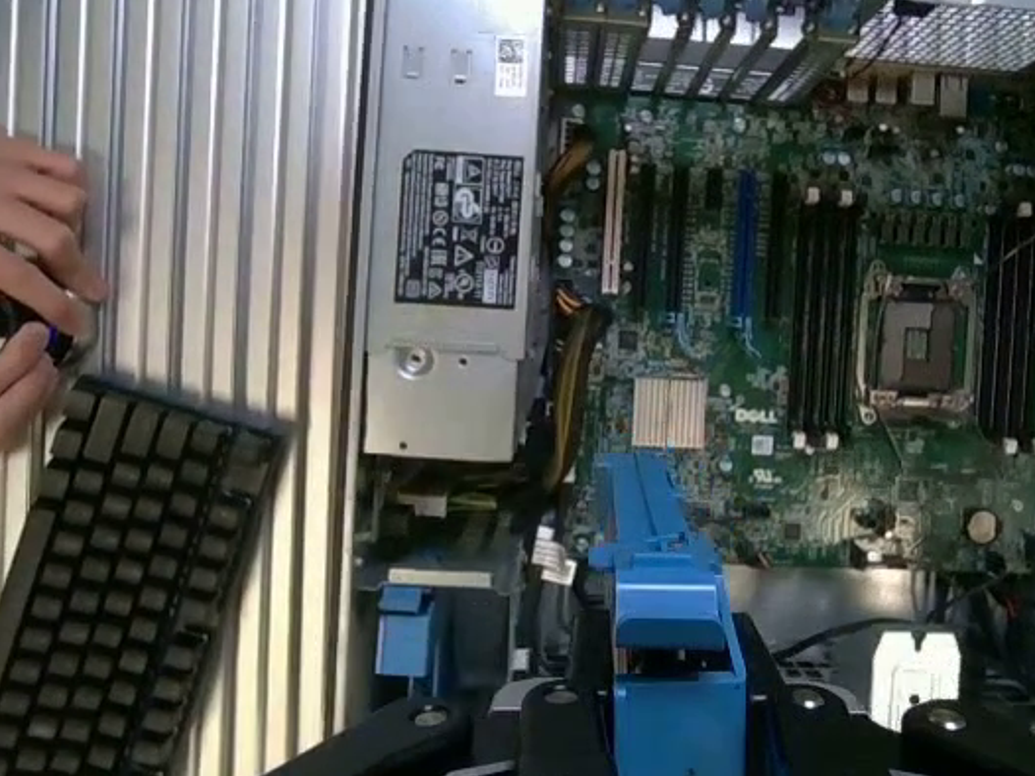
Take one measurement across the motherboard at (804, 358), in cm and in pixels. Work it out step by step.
Actual span ≈ 28.9 cm
Edge pixels: (800, 565), (810, 106)
Span in the image = √((810 - 800)² + (565 - 106)²) = 459 px
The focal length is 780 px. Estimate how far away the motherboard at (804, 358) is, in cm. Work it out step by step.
Depth = focal length · actual span / span in the image = 780 · 28.9 / 459 = 49.1 cm
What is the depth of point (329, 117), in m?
0.486
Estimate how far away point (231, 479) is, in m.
0.460
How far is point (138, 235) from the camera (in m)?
0.480
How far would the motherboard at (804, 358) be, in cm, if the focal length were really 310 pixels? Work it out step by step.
Depth = focal length · actual span / span in the image = 310 · 28.9 / 459 = 19.5 cm
